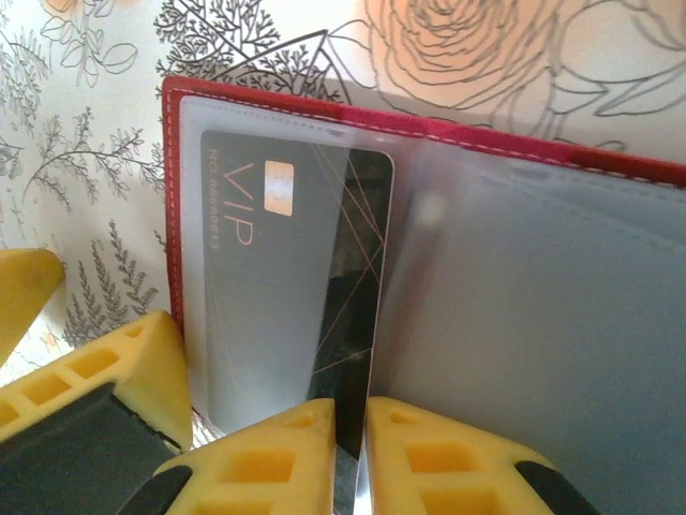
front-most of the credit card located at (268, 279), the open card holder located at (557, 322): the open card holder
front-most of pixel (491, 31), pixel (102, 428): pixel (491, 31)
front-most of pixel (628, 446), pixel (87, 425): pixel (628, 446)
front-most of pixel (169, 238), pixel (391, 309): pixel (391, 309)
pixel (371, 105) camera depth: 3.3 inches
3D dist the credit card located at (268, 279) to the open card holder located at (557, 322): 2.6 inches
